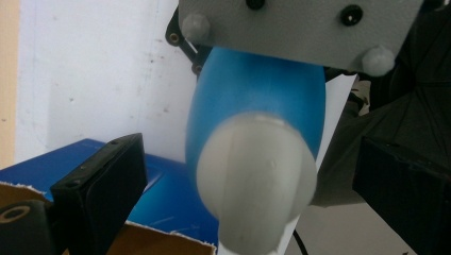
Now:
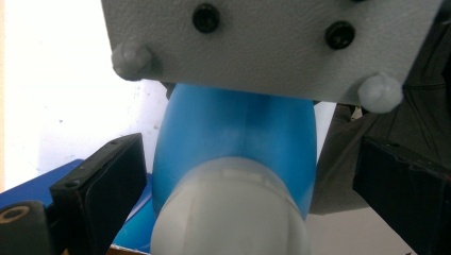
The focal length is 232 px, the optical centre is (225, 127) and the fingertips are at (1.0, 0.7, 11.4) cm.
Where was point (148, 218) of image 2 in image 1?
[160, 194]
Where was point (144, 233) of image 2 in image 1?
[156, 208]
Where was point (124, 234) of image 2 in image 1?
[133, 211]
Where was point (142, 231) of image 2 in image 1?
[154, 206]
